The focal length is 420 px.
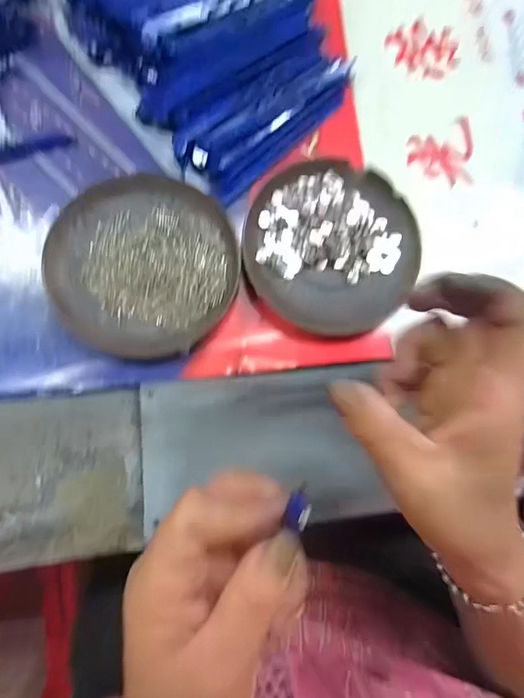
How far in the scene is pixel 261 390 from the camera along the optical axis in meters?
0.268

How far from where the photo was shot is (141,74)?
27.7 centimetres

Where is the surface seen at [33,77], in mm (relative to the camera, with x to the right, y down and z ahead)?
(-157, -186, 289)

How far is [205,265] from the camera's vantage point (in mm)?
272

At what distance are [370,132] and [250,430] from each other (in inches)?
8.91

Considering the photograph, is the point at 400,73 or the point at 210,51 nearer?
the point at 210,51

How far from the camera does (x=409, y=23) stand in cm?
31.2

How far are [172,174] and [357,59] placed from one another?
16.1cm

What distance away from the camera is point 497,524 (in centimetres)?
18.1

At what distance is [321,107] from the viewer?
29.7 centimetres

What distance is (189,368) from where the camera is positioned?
270 mm

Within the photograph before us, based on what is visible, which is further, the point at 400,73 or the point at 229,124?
the point at 400,73

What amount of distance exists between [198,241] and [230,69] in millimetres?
116

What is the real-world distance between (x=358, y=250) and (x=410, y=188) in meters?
0.069

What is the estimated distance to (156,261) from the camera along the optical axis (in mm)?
273

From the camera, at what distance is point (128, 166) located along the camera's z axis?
285 mm

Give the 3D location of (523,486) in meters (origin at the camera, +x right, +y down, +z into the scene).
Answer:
(0.174, 0.092, 0.283)

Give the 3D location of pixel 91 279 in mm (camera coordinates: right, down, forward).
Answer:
(-106, -44, 264)

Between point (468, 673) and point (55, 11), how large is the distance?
544mm

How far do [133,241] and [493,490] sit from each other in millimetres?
242

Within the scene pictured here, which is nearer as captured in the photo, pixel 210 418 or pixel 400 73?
pixel 210 418
